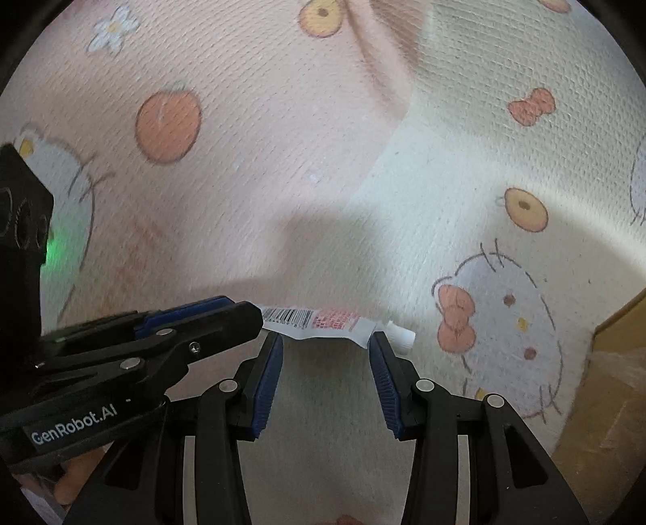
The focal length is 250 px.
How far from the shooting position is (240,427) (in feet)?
0.227

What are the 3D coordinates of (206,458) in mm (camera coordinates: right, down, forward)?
(-31, 49, 46)

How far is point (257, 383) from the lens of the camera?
0.087 m

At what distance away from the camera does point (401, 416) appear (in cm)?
7.2

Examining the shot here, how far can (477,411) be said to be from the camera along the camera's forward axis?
0.067m

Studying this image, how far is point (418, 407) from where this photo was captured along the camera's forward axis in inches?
2.92

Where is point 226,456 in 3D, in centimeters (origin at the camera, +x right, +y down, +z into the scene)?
(-2.6, 4.9, 4.9)

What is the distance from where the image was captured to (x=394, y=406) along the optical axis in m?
0.078

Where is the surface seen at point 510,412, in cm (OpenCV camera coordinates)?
(6.6, 5.0, 5.8)

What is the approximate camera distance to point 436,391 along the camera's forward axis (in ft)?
0.248

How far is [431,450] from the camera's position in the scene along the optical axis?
0.051 m

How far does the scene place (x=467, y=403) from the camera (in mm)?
71
